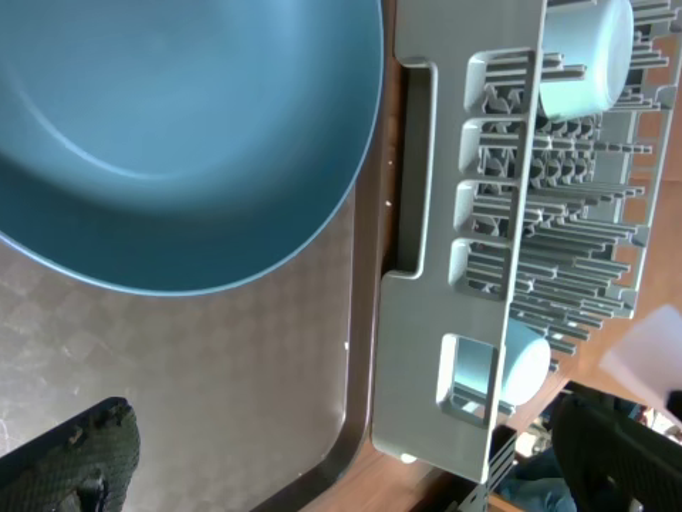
Along the camera's viewing axis, the surface at [88, 145] is 19 cm out.
As the crow flies, the surface at [270, 98] to the surface at [306, 312] is 14 cm.
Seen from the camera, of the surface at [551, 120] and the surface at [306, 312] the further one is the surface at [551, 120].
From the lens, the surface at [222, 132] is about 23 cm away.
The vector from the surface at [551, 120] to the surface at [88, 145] has a length of 39 cm.
Looking at the surface at [158, 475] and the surface at [522, 332], the camera sits closer to the surface at [158, 475].
From the surface at [222, 132] to the surface at [522, 332] it is 26 cm.
